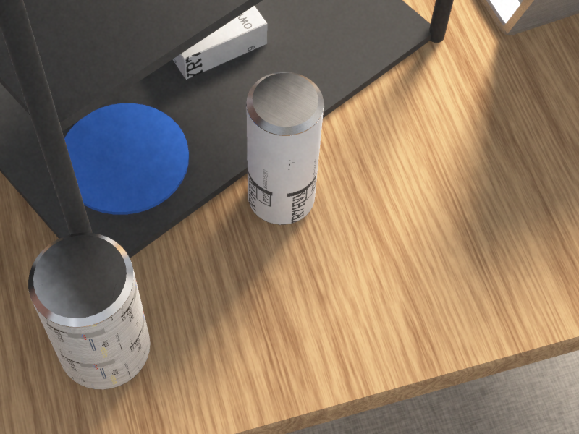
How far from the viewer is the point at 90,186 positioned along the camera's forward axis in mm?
801

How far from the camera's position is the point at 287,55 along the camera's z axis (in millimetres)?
874

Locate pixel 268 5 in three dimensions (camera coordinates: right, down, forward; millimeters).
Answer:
(-19, -186, 900)

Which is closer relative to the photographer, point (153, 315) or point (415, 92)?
point (153, 315)

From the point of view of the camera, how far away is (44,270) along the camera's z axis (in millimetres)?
644

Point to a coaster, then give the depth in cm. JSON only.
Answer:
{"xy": [127, 158], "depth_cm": 81.5}

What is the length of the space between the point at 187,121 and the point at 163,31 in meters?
0.208

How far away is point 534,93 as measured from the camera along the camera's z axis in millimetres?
872

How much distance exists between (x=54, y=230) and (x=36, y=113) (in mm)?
232

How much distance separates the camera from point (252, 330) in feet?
2.493

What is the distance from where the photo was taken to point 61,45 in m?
0.626

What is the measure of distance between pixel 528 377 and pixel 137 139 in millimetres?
1046

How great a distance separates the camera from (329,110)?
0.852 metres

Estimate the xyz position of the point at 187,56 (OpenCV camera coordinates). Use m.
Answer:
(-0.083, -0.131, 0.835)

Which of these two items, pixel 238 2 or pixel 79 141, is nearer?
pixel 238 2

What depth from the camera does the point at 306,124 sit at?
0.691 metres

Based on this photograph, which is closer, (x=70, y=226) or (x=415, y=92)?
(x=70, y=226)

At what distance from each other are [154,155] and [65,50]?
201 mm
